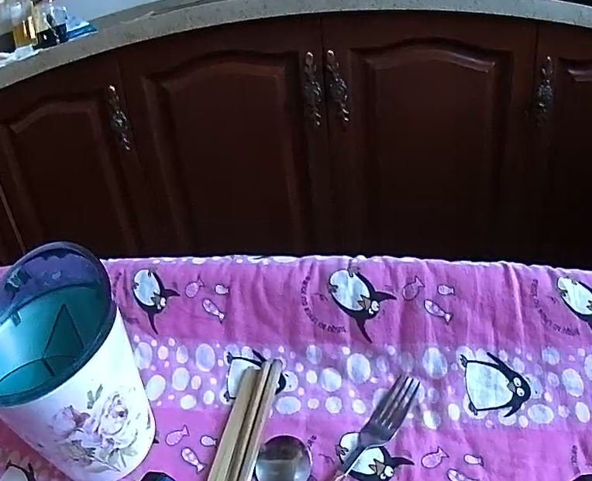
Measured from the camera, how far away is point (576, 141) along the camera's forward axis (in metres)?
0.859

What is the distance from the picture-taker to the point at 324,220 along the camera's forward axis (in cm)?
102.7

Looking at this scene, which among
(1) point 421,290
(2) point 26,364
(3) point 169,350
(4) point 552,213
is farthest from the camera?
(4) point 552,213

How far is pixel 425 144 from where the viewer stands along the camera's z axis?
91.6cm

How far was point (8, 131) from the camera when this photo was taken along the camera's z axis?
3.107 ft

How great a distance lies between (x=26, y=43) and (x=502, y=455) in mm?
1367

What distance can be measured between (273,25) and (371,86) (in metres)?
0.216

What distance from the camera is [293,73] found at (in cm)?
87.0

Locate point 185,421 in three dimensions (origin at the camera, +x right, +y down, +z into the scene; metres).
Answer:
(-0.089, 0.136, 0.345)

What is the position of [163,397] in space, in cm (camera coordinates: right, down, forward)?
(-11.3, 12.5, 37.1)

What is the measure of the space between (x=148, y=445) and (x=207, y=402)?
59mm

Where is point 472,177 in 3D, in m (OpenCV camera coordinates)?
(0.356, -0.140, 0.939)

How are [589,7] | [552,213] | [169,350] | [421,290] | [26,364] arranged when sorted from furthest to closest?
1. [552,213]
2. [589,7]
3. [169,350]
4. [421,290]
5. [26,364]

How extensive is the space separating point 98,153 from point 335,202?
529 millimetres

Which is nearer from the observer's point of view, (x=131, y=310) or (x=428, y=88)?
(x=131, y=310)

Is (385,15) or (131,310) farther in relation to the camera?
(385,15)

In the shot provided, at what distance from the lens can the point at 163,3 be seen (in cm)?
127.8

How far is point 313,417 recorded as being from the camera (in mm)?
333

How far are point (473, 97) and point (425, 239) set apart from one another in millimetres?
335

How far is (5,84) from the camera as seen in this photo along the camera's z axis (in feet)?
2.878

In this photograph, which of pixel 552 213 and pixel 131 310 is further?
pixel 552 213

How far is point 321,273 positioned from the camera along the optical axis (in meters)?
0.402

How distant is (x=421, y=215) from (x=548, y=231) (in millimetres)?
299
